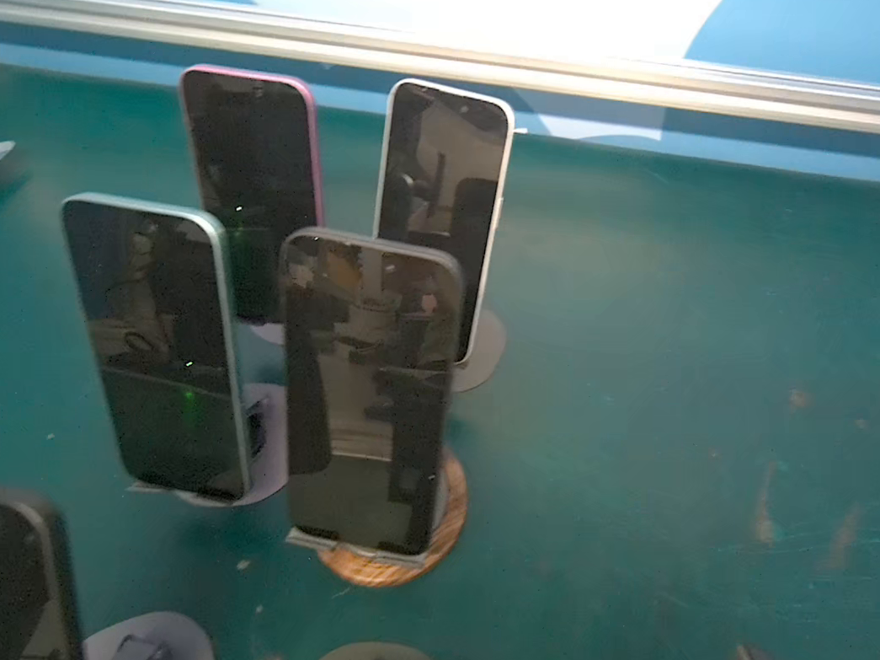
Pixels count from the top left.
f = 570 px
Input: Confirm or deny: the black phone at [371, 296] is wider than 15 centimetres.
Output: no
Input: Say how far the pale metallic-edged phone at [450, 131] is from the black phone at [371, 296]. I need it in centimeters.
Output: 13.1 centimetres
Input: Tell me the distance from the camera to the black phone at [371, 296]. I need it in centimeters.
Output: 22.2 centimetres
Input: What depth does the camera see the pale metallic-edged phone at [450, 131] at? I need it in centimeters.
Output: 31.1 centimetres
